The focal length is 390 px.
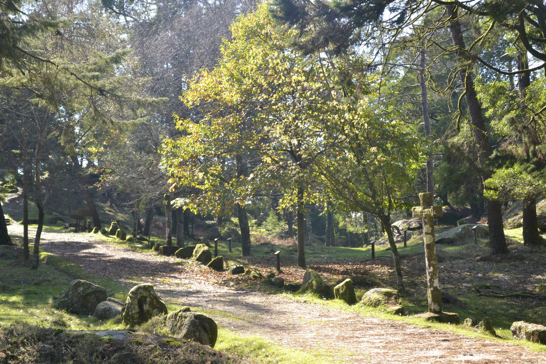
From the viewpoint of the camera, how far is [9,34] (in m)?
9.13

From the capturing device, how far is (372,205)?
44.3 ft

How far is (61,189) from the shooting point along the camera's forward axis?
3775cm

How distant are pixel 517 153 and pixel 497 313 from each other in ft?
14.7

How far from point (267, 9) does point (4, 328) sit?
14.0 m

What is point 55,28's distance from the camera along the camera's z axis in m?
10.3

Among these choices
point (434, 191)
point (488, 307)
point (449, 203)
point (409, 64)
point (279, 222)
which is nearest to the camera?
point (488, 307)

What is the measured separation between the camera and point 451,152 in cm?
1477

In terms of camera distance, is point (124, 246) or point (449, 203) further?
point (449, 203)

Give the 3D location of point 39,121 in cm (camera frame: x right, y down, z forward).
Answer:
(-943, -244, 1575)

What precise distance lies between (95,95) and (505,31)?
40.9ft

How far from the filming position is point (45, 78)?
10.8 m

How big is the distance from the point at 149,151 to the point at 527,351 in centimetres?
2376

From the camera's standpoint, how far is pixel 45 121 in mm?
15062

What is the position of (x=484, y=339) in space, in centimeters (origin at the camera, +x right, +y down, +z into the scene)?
(411, 306, 758)

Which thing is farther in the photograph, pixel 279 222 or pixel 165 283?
pixel 279 222

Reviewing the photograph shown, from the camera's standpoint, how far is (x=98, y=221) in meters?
32.4

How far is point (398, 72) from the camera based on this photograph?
94.3ft

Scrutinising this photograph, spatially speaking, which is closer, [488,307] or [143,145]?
[488,307]

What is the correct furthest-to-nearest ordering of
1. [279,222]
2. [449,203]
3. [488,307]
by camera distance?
[279,222] → [449,203] → [488,307]

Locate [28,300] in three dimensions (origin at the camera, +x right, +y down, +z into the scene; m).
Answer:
(-6.50, 3.14, 10.37)

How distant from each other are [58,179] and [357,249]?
2636 centimetres

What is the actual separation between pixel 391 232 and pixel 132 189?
59.3 ft
